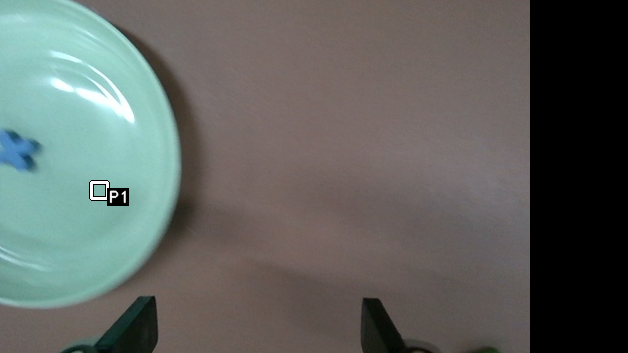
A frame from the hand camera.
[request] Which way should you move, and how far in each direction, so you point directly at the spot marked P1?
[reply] left by 0.114 m; up by 0.052 m
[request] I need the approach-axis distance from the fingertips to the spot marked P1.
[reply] 0.078 m
